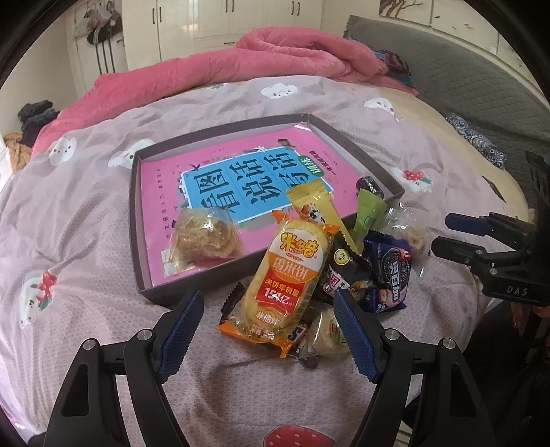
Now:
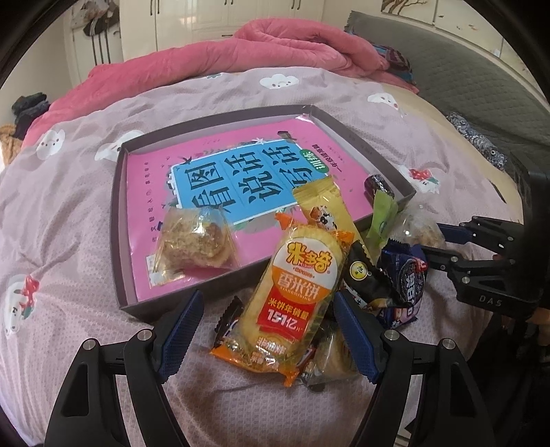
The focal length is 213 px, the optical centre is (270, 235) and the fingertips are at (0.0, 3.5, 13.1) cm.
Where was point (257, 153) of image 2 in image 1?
[259, 160]
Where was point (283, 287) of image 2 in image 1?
[277, 269]
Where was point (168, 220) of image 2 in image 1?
[181, 219]
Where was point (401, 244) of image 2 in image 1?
[383, 235]
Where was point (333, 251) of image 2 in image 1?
[320, 240]
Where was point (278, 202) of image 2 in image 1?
[277, 203]
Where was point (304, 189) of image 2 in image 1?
[296, 190]
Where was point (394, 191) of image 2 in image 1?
[384, 190]
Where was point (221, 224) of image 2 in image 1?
[227, 221]
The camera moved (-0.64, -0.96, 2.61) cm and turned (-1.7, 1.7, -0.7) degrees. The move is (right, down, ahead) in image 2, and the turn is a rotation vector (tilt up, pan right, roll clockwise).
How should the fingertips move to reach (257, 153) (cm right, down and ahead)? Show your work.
In image 1: (259, 160)
Lens distortion: small
Without the rotation = (259, 160) rotated by (1.7, -1.7, 0.7) degrees = (253, 152)
Parallax in x = 253 - 257 = -4 px, too small to triangulate
Depth ≈ 25.0 cm
Right of the camera ≈ -1.6 cm
Down from the camera ≈ -10.2 cm
From the fingertips = (right, down, depth) - fingertips = (-1.6, -10.2, 25.0) - (0.0, 3.5, 13.1) = (-1.6, -13.7, 11.9) cm
Would the fingertips close on that exact spot? no
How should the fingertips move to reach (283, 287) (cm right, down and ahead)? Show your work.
In image 1: (277, 269)
Lens distortion: small
Without the rotation = (277, 269) rotated by (1.7, -1.7, 0.7) degrees = (270, 263)
Parallax in y = 263 - 287 = -24 px
Pixels from centre = 263 - 235 = 28 px
Depth = (focal length × move down - pixels from centre × move ahead) / parallax = (213 × (-0.96) - 28 × 2.61) / (-24) = (-204.48 - 73.08) / (-24) = -277.56 / (-24) = 11.6 cm
Right of the camera = (x - centre x) × depth / focal length = (283 - 270) × 11.6 / 213 = 0.7 cm
Down from the camera = (y - centre y) × depth / focal length = (287 - 235) × 11.6 / 213 = 2.8 cm
From the fingertips = (right, down, depth) - fingertips = (0.7, 2.8, 11.6) - (0.0, 3.5, 13.1) = (0.7, -0.7, -1.5) cm
Would the fingertips close on that exact spot? maybe
